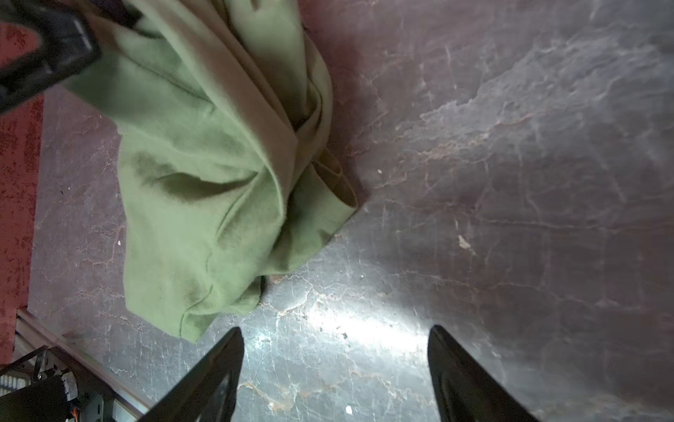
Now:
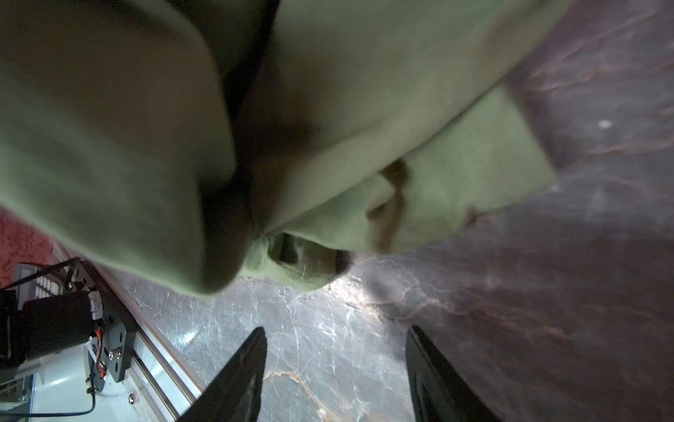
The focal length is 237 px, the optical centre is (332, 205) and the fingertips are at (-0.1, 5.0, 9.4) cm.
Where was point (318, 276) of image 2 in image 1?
[248, 298]
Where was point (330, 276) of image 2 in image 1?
[257, 296]
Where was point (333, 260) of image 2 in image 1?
[259, 282]
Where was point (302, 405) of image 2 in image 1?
[257, 406]
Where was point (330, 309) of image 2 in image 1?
[265, 322]
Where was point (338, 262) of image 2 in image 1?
[262, 283]
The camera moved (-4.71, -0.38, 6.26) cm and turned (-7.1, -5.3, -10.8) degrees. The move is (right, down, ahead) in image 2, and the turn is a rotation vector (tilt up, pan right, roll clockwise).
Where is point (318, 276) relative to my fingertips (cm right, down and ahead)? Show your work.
In image 1: (248, 298)
Lens distortion: small
With the camera's turn undone = (248, 298) rotated by (7.1, 5.3, 10.8) degrees = (262, 249)
Parallax in x = 262 - 318 = -56 px
Pixels from centre = 262 - 332 = -70 px
Depth = (focal length * move right - pixels from centre * move ahead) / parallax = (237 * (-4.71) - (-70) * 6.26) / (-56) = (-1116.27 - (-438.2)) / (-56) = -678.07 / (-56) = 12.1 cm
Right of the camera: about -0.7 cm
Down from the camera: about 3.4 cm
From the fingertips = (right, down, depth) - fingertips = (-0.7, 3.4, 12.1) - (-0.1, 5.0, 9.4) = (-0.6, -1.6, 2.7) cm
Would closing now pinch that exact spot? no
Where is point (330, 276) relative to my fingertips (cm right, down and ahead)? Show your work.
In image 1: (257, 296)
Lens distortion: small
With the camera's turn undone = (257, 296) rotated by (7.1, 5.3, 10.8) degrees = (271, 249)
Parallax in x = 271 - 330 = -59 px
Pixels from centre = 271 - 332 = -61 px
Depth = (focal length * move right - pixels from centre * move ahead) / parallax = (237 * (-4.71) - (-61) * 6.26) / (-59) = (-1116.27 - (-381.86)) / (-59) = -734.41 / (-59) = 12.4 cm
Right of the camera: about -0.1 cm
Down from the camera: about 3.5 cm
From the fingertips = (right, down, depth) - fingertips = (-0.1, 3.5, 12.4) - (-0.1, 5.0, 9.4) = (0.0, -1.5, 3.0) cm
Would closing now pinch that exact spot? no
